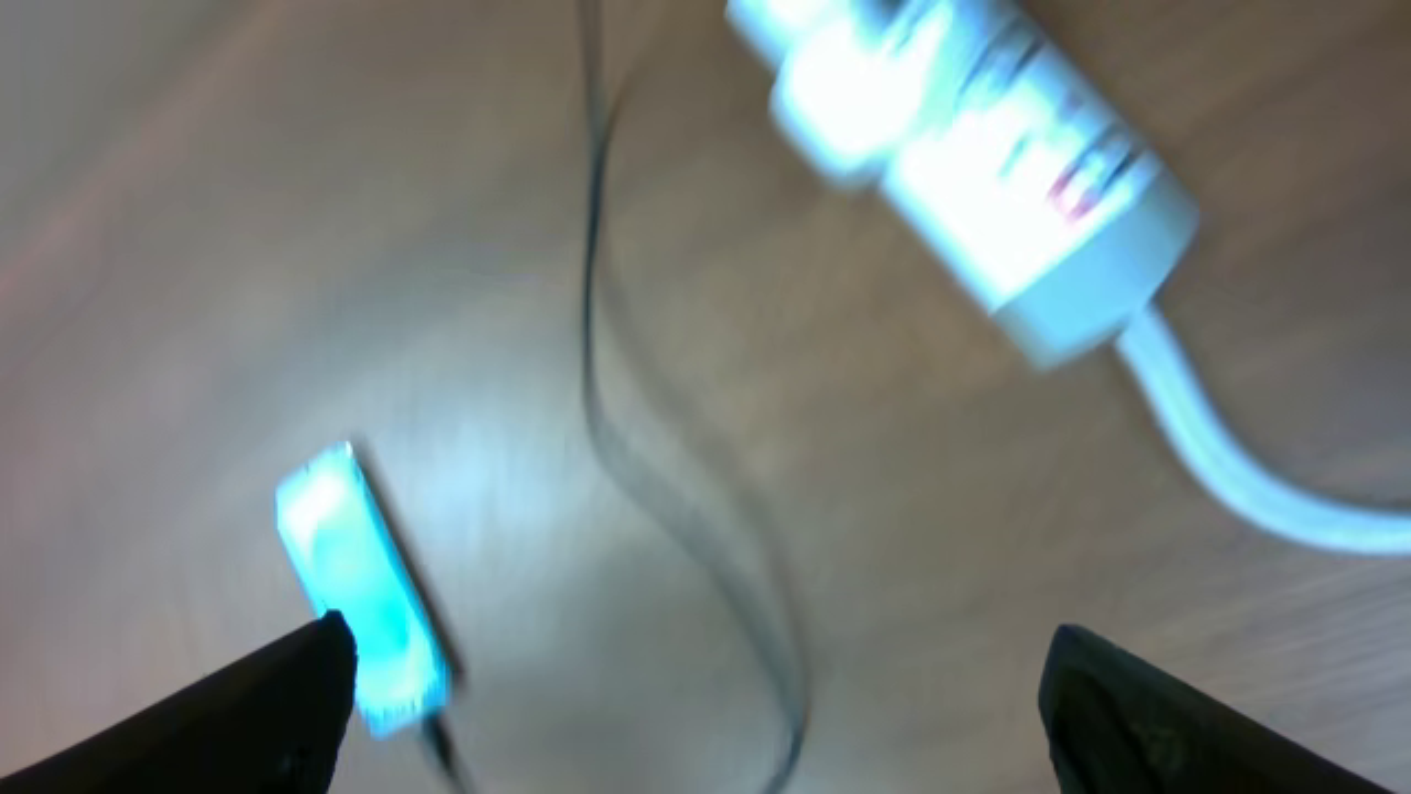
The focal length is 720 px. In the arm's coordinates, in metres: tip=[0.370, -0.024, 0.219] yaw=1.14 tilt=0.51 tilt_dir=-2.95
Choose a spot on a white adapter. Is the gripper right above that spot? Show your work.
White adapter: pixel (938, 109)
Spot straight below the gripper: (863, 467)
Gap right in the picture ≈ 0.030 m
Gap up in the picture ≈ 0.140 m
Picture right, in the arm's axes = (cos(yaw), sin(yaw)) = (cos(1.14), sin(1.14)) = (0.418, 0.909)
Picture up, in the arm's axes = (-sin(yaw), cos(yaw)) = (-0.909, 0.418)
Move = gap right * picture right + gap up * picture up = 0.030 * (0.418, 0.909) + 0.140 * (-0.909, 0.418) = (-0.115, 0.086) m
Goal = tip + move = (0.370, -0.024) + (-0.115, 0.086) = (0.255, 0.062) m
Distance to move = sqrt((-0.115)^2 + 0.086^2) = 0.144 m
Lined up (within 0.02 m)? 0.144 >= 0.02, so no
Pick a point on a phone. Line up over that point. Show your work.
Phone: pixel (331, 521)
Spot straight below the gripper: (863, 467)
Gap right in the picture ≈ -0.292 m
Gap up in the picture ≈ -0.043 m
Picture right, in the arm's axes = (cos(yaw), sin(yaw)) = (cos(1.14), sin(1.14)) = (0.418, 0.909)
Picture up, in the arm's axes = (-sin(yaw), cos(yaw)) = (-0.909, 0.418)
Move = gap right * picture right + gap up * picture up = -0.292 * (0.418, 0.909) + (-0.043) * (-0.909, 0.418) = (-0.083, -0.283) m
Goal = tip + move = (0.370, -0.024) + (-0.083, -0.283) = (0.287, -0.307) m
Distance to move = sqrt((-0.083)^2 + (-0.283)^2) = 0.295 m
Already lined up (within 0.02 m)? 0.295 >= 0.02, so no
